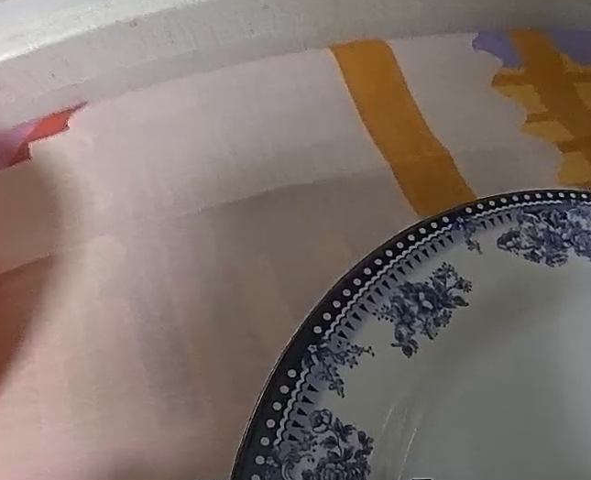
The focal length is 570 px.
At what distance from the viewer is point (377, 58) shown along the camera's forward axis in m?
0.219

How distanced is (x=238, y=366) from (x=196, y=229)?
49 millimetres

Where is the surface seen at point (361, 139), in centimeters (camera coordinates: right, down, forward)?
(2.3, -3.6, 19.8)

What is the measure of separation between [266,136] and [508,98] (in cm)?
10.1

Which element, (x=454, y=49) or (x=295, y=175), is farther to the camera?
(x=454, y=49)

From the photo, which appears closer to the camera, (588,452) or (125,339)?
(588,452)

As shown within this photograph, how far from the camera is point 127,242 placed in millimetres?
171

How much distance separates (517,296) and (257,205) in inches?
3.31

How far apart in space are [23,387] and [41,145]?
92 millimetres

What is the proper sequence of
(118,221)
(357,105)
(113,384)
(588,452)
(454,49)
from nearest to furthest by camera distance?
(588,452) → (113,384) → (118,221) → (357,105) → (454,49)

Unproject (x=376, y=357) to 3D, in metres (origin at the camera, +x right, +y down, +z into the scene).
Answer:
(0.018, 0.026, 0.125)

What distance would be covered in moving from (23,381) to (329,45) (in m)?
0.168

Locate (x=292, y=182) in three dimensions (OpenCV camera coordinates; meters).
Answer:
(-0.001, -0.019, 0.185)

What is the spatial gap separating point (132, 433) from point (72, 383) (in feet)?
0.078

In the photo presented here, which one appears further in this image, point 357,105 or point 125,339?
point 357,105

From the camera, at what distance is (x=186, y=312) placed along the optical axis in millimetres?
157

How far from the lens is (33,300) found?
15.9 cm

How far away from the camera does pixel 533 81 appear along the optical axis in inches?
8.85

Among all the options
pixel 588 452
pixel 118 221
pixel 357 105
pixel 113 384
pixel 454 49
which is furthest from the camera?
pixel 454 49

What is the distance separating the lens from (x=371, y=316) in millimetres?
130

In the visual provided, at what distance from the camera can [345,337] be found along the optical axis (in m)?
0.126

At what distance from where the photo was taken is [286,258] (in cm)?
16.8

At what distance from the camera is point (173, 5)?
19.4cm
